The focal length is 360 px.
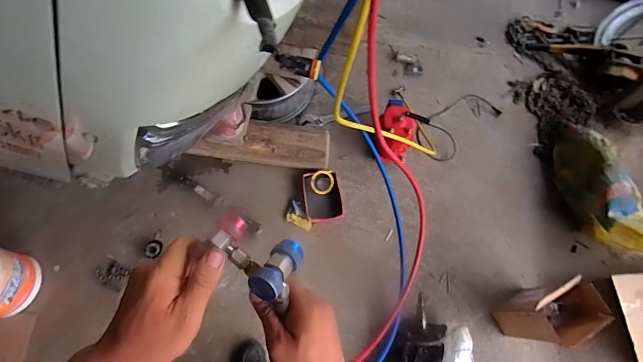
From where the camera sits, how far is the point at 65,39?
0.982 feet

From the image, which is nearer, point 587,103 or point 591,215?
point 591,215

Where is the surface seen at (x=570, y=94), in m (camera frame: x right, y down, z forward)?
(1.134, -0.391, 1.622)

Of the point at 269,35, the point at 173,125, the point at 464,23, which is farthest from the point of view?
the point at 464,23

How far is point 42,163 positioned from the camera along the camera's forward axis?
724mm

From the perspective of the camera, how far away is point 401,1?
1.801 metres

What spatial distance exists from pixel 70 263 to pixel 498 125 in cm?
186.1

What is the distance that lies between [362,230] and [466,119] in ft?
2.341

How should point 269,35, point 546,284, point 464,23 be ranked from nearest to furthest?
point 269,35
point 546,284
point 464,23

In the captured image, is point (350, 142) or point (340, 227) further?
point (350, 142)

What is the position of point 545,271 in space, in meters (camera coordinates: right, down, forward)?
(0.849, 0.341, 1.351)

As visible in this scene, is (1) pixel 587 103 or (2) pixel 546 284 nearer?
(2) pixel 546 284

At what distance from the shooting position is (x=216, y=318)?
4.250 ft

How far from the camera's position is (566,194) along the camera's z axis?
4.859 ft

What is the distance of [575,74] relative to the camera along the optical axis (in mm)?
1660

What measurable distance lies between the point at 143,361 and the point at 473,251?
136.5cm

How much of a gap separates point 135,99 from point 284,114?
46.24 inches

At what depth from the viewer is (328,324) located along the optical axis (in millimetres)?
351

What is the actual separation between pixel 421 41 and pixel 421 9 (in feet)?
0.612

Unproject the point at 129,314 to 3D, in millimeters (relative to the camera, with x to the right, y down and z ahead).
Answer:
(-159, 111, 297)

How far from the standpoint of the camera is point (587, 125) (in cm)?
156.3

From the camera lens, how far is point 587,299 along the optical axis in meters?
1.052

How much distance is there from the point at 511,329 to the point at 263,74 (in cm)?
131.8
